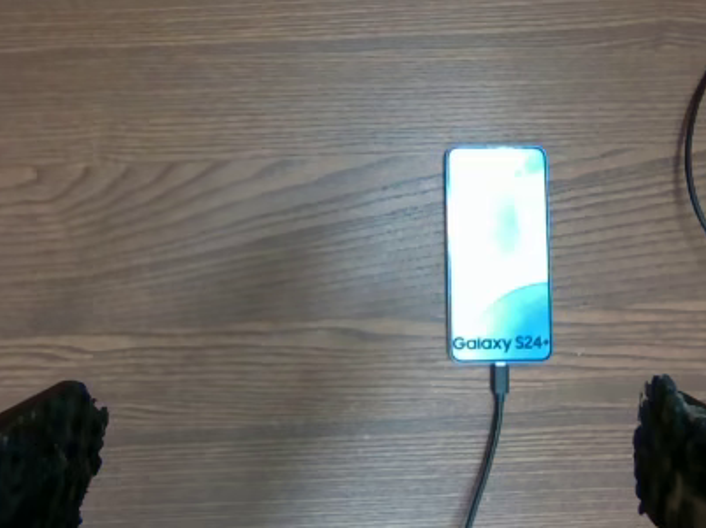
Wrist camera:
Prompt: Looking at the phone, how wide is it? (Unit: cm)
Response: 7.5

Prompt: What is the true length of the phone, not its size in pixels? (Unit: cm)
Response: 15.5

